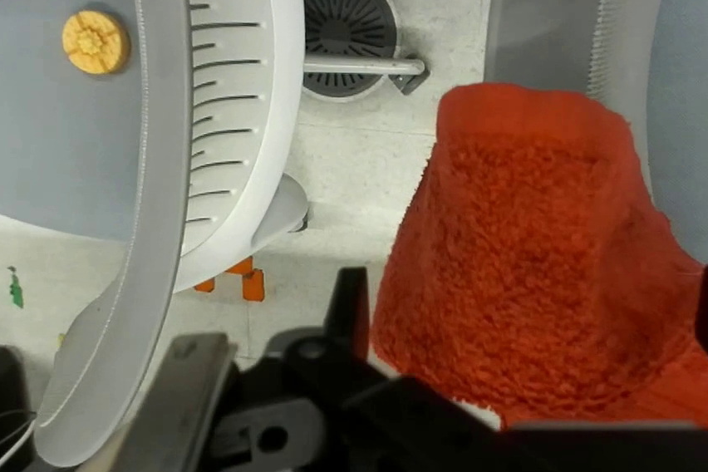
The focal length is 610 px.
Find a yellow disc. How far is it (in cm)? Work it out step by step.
Pixel: (94, 35)
Edges: (62, 42), (129, 42)
Span in pixels = 129 − 62 = 67 px
Real span ≈ 7.5 cm
Depth = focal length × real span / span in pixels = 610 × 7.5 / 67 = 68.3 cm
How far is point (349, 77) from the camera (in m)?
1.116
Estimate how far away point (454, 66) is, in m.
1.122
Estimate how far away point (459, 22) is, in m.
1.101
